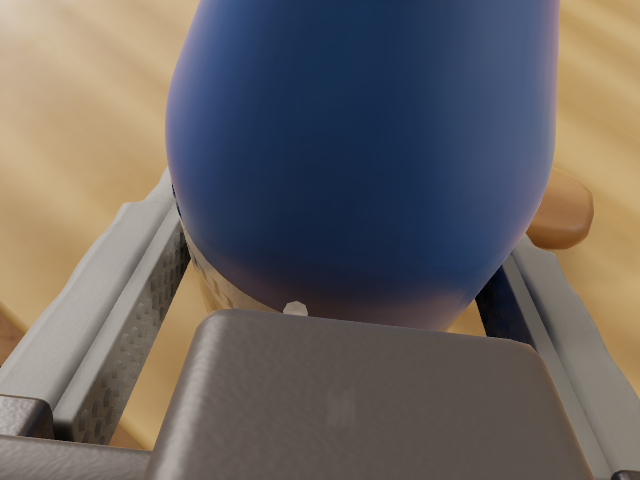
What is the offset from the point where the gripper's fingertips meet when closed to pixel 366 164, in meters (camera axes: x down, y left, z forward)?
(0.005, -0.001, -0.095)

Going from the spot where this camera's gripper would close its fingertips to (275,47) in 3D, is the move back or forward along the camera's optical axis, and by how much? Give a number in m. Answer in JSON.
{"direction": "back", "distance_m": 0.100}

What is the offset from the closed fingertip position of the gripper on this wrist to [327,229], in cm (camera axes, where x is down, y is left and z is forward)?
(1.3, 0.4, -8.8)

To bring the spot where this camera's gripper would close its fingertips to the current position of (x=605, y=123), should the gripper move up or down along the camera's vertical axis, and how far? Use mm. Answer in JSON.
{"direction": "up", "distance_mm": 47}

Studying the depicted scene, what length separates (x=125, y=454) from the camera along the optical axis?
62mm

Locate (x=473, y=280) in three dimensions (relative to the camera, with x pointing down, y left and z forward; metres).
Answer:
(0.007, -0.026, 0.095)

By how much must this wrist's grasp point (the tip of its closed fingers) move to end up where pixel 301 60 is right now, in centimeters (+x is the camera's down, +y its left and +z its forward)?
(-0.6, 0.8, -10.1)

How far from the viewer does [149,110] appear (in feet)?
0.94

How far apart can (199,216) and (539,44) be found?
5.6 centimetres

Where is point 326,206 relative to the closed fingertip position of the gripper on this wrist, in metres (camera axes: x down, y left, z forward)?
(0.010, 0.005, -0.090)

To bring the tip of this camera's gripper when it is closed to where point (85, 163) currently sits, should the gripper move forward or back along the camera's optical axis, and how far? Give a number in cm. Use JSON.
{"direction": "forward", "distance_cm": 10.1}

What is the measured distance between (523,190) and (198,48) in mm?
53

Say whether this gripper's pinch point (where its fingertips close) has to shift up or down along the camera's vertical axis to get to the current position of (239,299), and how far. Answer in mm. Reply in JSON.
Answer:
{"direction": "down", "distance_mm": 26}

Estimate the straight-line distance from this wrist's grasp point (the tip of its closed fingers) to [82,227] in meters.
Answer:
0.14

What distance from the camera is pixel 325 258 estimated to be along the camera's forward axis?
0.275 feet

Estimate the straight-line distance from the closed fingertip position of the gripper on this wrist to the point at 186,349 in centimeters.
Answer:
10.4

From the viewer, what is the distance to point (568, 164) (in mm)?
289

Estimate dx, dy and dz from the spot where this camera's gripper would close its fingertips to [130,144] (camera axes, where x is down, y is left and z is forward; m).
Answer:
(-0.031, 0.097, 0.108)

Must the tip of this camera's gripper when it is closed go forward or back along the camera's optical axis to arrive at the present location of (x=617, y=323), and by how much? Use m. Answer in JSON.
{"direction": "forward", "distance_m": 0.081}

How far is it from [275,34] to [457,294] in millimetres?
54
